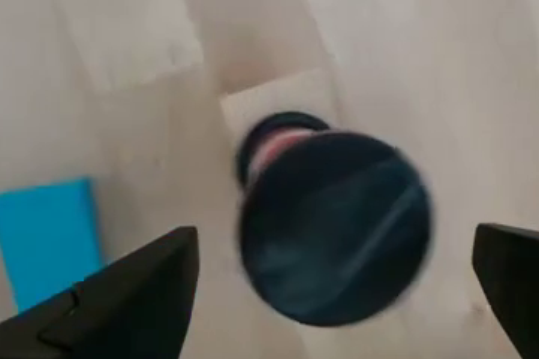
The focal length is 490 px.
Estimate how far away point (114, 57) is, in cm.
19.4
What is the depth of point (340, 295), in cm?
10.8
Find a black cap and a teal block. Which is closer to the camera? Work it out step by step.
Black cap: pixel (333, 228), depth ≈ 10.6 cm
Teal block: pixel (45, 241), depth ≈ 18.5 cm
Comparison: 10.6 < 18.5
Answer: black cap
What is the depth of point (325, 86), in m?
0.206
